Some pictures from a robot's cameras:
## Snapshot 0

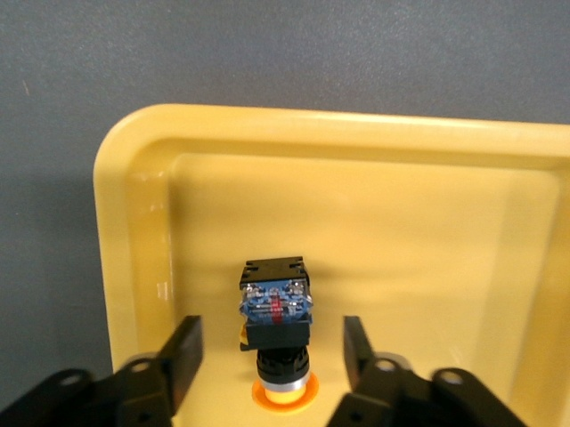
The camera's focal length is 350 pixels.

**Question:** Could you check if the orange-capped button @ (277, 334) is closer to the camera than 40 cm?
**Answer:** yes

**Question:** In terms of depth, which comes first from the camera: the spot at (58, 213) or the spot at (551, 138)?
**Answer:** It looks like the spot at (551, 138) is nearer.

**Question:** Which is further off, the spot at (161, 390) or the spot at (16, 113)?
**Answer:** It's the spot at (16, 113).

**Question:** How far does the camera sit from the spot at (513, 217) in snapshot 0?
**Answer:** 19.5 cm from the camera.

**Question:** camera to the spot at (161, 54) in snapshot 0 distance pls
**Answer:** Maybe 17.0 cm.

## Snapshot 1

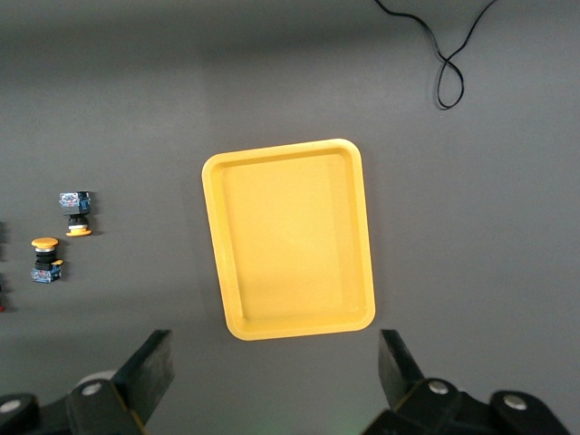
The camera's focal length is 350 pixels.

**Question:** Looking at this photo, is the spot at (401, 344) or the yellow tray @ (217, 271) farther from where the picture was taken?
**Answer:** The farther one is the yellow tray @ (217, 271).

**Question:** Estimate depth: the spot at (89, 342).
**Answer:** Looks like 68.6 cm.

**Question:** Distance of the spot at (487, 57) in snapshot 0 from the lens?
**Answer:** Depth: 17.4 cm.

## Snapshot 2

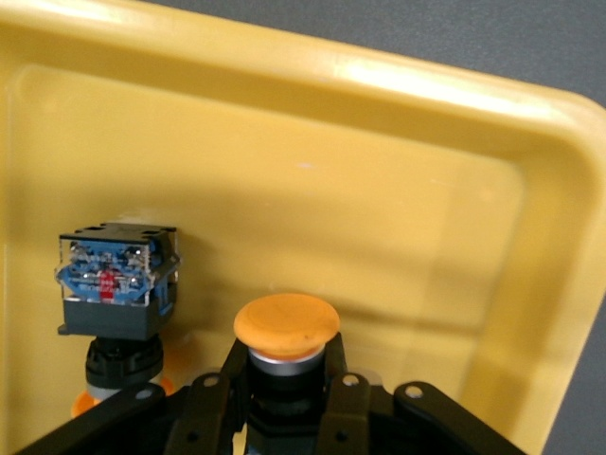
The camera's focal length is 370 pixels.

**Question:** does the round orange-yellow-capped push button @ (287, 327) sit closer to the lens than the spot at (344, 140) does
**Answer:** yes

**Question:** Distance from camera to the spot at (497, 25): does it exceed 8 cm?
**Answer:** yes

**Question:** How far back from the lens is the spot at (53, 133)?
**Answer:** Roughly 15.2 cm.

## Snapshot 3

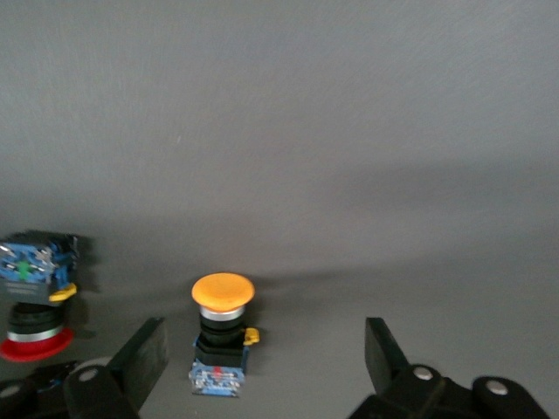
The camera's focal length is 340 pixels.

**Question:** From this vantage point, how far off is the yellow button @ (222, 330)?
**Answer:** Approximately 22.0 cm.

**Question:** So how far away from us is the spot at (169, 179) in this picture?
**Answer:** Somewhere near 22.3 cm.

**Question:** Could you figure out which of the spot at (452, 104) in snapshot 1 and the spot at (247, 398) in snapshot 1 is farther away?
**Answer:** The more distant is the spot at (247, 398) in snapshot 1.

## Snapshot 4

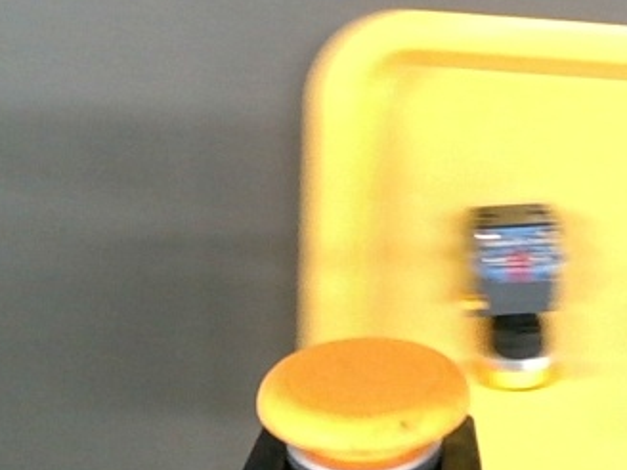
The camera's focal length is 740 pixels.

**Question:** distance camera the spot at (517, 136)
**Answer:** About 30.5 cm.

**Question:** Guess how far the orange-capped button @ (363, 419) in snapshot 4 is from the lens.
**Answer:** 12.7 cm, roughly.

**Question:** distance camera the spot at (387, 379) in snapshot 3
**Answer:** The spot at (387, 379) in snapshot 3 sits about 11.5 cm away.

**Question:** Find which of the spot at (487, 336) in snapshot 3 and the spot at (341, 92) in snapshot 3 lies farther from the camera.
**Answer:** The spot at (487, 336) in snapshot 3.

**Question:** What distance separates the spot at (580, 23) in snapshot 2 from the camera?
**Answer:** Looks like 14.2 cm.

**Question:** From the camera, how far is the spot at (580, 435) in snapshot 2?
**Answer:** Depth: 18.1 cm.

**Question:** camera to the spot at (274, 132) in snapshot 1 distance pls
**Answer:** The camera is 59.9 cm from the spot at (274, 132) in snapshot 1.

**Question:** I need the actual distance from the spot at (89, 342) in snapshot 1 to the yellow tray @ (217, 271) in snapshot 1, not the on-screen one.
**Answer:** The distance is about 31.4 cm.

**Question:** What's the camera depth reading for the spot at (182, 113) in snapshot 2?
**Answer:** About 15.0 cm.

